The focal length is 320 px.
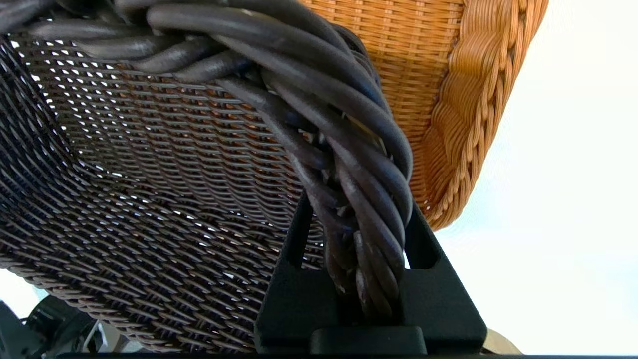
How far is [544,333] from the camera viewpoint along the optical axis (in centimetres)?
32.5

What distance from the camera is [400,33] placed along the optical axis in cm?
26.9

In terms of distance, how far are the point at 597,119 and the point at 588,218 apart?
0.09m

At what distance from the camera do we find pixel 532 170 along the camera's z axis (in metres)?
0.28

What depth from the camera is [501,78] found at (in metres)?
0.17

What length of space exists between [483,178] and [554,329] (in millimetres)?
174

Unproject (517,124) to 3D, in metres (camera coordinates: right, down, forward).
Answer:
(0.168, -0.049, 0.272)

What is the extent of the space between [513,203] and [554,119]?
0.262 ft

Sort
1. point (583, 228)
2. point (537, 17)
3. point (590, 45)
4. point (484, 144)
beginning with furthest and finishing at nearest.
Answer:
point (583, 228), point (590, 45), point (484, 144), point (537, 17)

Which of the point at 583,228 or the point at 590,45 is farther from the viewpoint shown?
the point at 583,228

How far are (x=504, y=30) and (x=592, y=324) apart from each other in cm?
30.4

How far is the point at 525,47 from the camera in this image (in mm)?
156

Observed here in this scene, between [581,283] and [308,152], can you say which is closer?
[308,152]

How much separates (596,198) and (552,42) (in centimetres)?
13.5

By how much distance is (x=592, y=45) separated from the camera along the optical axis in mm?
236

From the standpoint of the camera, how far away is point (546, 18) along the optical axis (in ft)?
0.79

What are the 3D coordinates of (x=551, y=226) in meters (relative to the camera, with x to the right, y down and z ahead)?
(0.209, 0.041, 0.289)

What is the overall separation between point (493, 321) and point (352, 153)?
364 mm

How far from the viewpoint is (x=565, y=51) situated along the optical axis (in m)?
0.24

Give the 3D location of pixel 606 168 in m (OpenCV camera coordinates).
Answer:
(0.232, -0.010, 0.258)

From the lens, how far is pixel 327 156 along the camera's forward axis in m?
0.07

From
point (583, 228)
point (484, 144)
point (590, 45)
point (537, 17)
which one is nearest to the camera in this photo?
point (537, 17)

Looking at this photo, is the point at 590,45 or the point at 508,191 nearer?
the point at 590,45
